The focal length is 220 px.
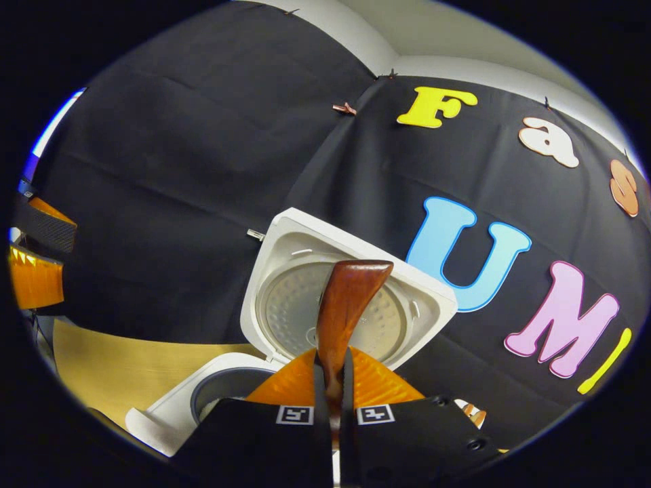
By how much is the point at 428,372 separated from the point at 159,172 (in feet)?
3.873

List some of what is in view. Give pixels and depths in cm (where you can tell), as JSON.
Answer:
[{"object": "rice cooker", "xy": [182, 413]}, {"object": "wooden spoon", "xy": [346, 305], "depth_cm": 9.8}]

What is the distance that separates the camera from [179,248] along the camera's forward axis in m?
0.781

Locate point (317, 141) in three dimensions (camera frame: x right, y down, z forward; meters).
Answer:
(-0.031, -0.428, 0.717)

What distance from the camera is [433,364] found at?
0.459 metres

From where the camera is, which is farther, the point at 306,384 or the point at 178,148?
the point at 178,148

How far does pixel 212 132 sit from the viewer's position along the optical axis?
63.3 cm

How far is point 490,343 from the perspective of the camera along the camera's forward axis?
38.3 cm

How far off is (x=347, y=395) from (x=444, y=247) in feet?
1.842

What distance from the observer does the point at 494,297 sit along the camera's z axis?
0.420 meters

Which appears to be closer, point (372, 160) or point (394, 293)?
point (394, 293)

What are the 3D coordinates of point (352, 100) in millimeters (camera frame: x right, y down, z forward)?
(105, -660, 693)

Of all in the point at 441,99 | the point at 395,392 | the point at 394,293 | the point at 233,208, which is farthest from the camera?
the point at 233,208

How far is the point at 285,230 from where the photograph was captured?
0.660 feet

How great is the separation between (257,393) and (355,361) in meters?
0.059

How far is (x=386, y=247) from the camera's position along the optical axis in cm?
60.3

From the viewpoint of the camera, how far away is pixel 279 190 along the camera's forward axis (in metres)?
0.757

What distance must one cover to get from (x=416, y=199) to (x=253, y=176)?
0.602 m
